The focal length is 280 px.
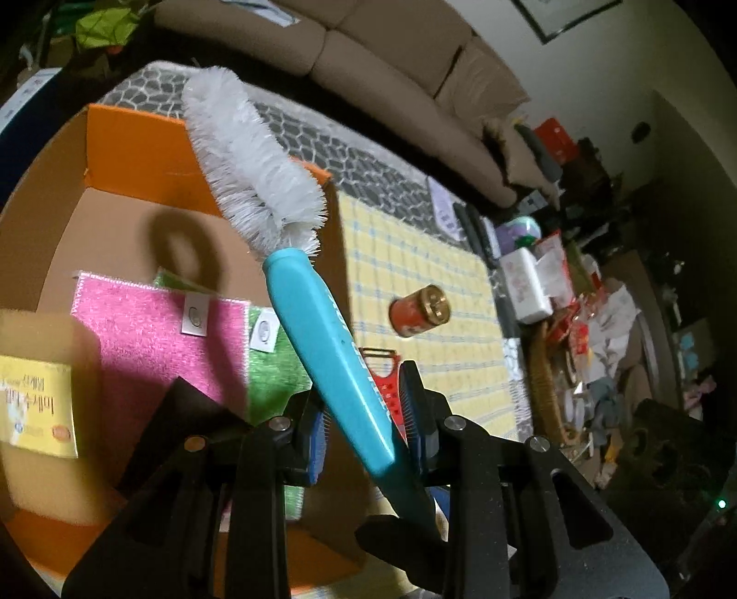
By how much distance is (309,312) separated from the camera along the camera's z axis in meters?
0.090

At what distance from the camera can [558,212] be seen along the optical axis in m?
2.153

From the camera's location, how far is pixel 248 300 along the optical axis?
0.772 ft

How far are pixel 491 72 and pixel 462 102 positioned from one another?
275mm

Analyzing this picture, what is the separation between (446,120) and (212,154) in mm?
1312

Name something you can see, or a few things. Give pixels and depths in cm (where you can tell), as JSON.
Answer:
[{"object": "orange box", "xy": [134, 152]}, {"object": "bottle brush", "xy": [323, 323], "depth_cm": 8.9}, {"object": "green cloth", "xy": [272, 369], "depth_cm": 20.7}, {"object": "yellow packet", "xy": [35, 406]}, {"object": "pink cloth", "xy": [152, 323], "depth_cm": 16.5}]

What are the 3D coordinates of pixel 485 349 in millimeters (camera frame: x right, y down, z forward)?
(212, 93, 470)

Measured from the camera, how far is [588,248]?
2434mm

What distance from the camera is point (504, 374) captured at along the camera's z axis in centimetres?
48.0

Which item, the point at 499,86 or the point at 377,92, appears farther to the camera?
the point at 499,86

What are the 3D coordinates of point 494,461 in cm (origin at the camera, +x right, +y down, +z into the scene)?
(3.3, 4.3, 5.9)

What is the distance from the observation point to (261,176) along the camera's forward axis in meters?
0.081

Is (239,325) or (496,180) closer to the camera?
(239,325)

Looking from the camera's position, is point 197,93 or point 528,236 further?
point 528,236

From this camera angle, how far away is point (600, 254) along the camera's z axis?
2.344 m

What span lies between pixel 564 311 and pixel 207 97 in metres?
0.738

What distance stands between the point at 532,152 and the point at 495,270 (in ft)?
3.563

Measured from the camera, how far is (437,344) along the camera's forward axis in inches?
15.22
